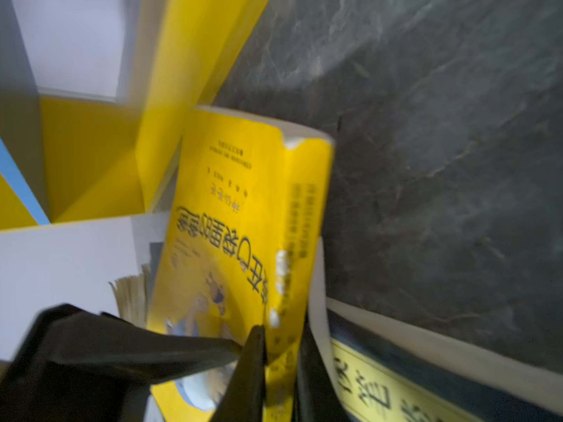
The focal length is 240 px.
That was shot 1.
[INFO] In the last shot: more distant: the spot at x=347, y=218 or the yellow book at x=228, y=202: the yellow book at x=228, y=202
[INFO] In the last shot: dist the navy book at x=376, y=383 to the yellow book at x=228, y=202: 4 in
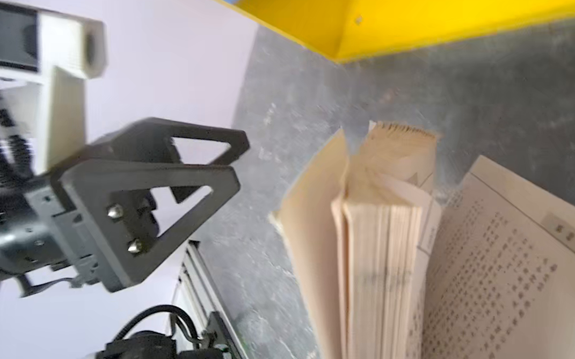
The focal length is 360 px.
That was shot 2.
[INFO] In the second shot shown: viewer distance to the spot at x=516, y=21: 9 in
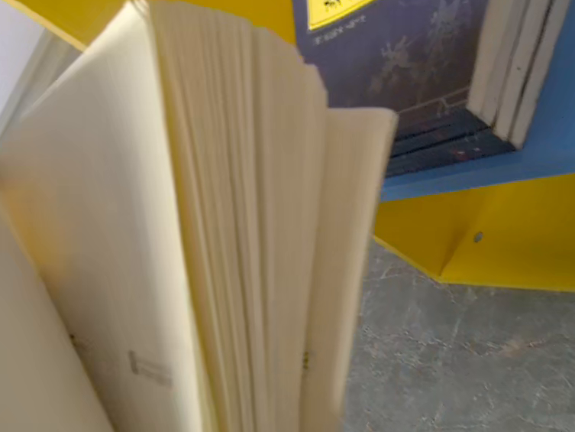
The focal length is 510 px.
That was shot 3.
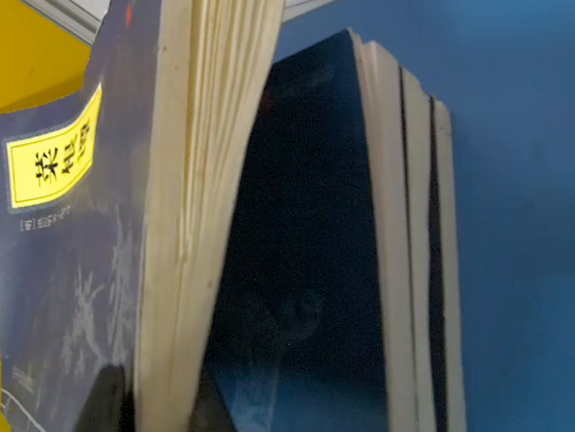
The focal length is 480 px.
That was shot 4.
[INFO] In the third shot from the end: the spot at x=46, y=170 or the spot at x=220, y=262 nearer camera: the spot at x=46, y=170
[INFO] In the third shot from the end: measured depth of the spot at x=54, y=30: 9 in
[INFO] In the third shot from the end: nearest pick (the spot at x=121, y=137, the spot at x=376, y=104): the spot at x=121, y=137
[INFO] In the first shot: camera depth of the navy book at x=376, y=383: 4 in
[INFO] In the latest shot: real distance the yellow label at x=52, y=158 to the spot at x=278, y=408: 4 in
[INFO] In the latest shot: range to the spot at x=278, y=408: 5 in
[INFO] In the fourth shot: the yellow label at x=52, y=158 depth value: 6 in
